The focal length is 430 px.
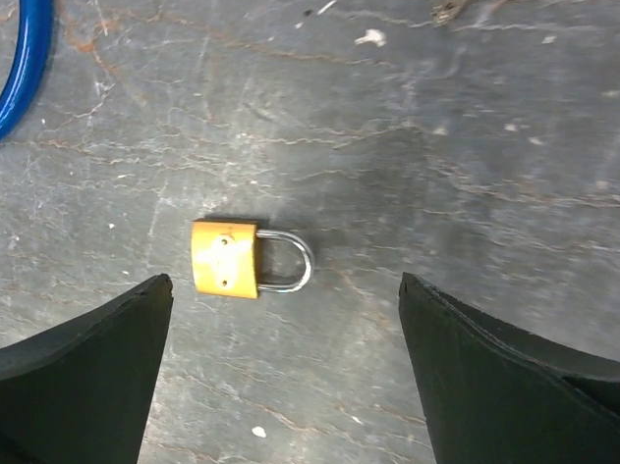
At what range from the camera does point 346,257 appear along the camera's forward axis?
195 millimetres

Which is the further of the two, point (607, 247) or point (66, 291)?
point (66, 291)

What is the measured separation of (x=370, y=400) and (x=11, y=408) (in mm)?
177

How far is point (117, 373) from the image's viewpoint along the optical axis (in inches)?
3.91

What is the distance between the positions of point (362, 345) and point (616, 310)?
10.6 centimetres

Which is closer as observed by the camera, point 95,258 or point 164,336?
point 164,336

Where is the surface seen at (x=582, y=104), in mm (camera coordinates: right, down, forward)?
(101, -48, 163)

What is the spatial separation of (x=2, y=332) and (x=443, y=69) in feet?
0.93

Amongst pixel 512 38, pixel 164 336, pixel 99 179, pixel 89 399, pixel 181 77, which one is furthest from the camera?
pixel 99 179

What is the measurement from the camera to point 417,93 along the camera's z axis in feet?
0.56

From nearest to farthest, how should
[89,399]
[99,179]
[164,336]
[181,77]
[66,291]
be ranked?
[89,399] < [164,336] < [181,77] < [99,179] < [66,291]

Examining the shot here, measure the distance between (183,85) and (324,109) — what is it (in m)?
0.07

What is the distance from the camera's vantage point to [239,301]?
0.21 meters

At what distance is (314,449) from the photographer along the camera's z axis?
224mm

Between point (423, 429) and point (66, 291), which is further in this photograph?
point (66, 291)

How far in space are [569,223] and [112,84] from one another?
20.9 centimetres

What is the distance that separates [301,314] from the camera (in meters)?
0.21

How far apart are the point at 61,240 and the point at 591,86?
0.834 feet

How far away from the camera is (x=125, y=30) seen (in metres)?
0.19

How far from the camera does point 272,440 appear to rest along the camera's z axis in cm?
22.9

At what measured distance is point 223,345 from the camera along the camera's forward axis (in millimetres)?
220

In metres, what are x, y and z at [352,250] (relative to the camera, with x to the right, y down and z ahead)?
(0.019, 0.008, 0.194)

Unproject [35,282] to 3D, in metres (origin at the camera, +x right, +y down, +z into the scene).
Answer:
(-0.158, 0.029, 0.234)
